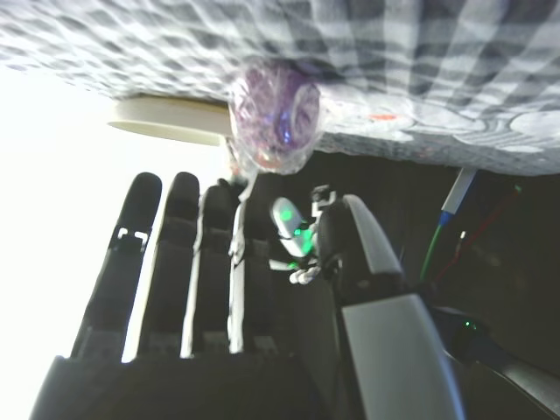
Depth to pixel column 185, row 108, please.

9.6 inches

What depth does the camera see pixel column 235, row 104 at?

5.2 inches

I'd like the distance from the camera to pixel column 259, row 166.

6.1 inches

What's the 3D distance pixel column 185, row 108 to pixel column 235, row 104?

5.4 inches

